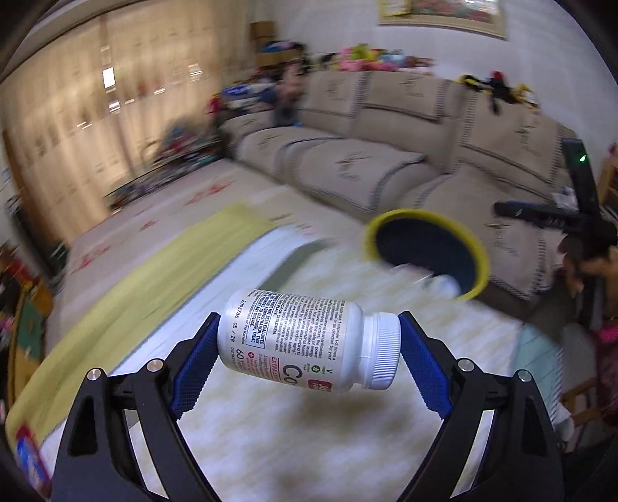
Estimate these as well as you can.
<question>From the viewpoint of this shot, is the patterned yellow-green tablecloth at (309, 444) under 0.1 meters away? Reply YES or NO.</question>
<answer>NO.</answer>
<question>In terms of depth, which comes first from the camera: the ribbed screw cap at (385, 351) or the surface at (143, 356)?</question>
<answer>The ribbed screw cap at (385, 351).</answer>
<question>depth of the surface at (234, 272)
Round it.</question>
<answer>28 centimeters.</answer>
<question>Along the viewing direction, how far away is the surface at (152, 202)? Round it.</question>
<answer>171 centimeters.</answer>
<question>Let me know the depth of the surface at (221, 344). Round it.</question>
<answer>10 centimeters.</answer>
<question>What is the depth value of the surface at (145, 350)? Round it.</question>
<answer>20 centimeters.</answer>
